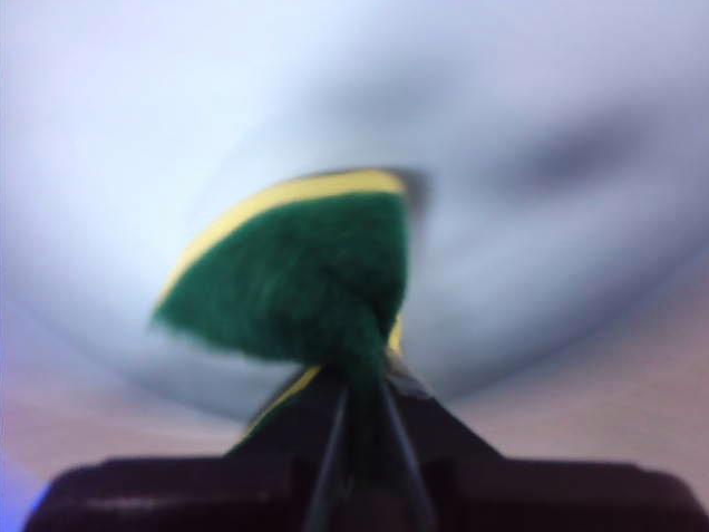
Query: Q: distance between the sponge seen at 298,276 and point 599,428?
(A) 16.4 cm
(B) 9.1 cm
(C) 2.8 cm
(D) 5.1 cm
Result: A
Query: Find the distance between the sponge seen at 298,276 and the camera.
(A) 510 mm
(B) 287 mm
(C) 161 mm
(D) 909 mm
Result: C
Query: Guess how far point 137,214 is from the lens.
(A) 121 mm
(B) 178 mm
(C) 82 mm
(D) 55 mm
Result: B
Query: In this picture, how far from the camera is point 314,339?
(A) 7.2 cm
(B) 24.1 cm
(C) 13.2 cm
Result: C
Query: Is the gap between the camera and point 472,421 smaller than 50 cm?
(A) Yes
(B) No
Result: A
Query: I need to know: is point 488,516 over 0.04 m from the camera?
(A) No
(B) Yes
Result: B
